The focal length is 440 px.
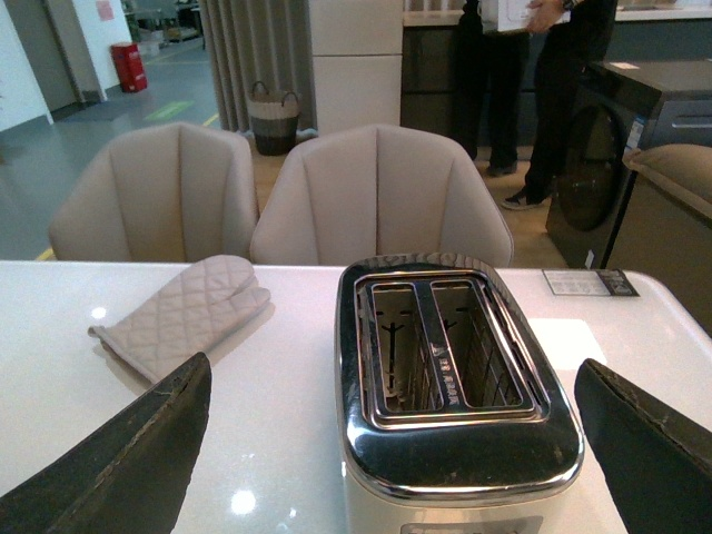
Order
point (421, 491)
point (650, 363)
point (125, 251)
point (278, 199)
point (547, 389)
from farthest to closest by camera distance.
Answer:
point (125, 251) > point (278, 199) > point (650, 363) > point (547, 389) > point (421, 491)

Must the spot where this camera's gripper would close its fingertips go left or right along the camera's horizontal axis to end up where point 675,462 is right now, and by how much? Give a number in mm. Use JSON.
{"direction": "right", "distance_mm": 45}

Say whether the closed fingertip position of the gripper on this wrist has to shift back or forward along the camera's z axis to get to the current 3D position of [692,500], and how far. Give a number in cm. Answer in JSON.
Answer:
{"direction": "back", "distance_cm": 3.1}

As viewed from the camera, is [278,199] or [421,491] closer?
[421,491]

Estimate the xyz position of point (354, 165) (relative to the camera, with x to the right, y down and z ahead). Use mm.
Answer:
(-3, -213, 885)

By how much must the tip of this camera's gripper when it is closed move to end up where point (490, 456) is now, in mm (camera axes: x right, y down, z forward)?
(70, 85, 156)

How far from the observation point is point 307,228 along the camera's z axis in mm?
887

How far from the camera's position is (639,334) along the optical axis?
63.0 cm

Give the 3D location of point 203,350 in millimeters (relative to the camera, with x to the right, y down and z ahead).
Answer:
(-199, 103, 576)

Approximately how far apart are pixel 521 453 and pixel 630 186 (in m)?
1.751

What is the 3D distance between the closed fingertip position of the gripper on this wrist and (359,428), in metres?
0.192

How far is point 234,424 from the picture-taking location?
1.675 feet

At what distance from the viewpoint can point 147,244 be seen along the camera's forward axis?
101.8 centimetres

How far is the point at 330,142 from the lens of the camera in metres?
0.870

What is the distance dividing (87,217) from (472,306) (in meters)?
0.876

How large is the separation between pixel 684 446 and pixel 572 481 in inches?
8.41

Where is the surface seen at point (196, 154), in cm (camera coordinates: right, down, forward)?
(-34.0, -25.1, 94.0)

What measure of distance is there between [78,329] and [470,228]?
689 mm

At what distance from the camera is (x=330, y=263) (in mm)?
927

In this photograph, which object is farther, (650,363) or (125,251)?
(125,251)

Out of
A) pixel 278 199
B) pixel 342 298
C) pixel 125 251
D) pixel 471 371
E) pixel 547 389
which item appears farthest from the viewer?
pixel 125 251

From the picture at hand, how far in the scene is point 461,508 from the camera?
0.826 feet

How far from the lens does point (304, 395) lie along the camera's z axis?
54.6 cm

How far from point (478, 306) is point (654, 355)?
366mm

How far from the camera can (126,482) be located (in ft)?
0.225

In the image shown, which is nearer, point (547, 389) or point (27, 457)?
point (547, 389)

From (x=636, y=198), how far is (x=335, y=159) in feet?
4.256
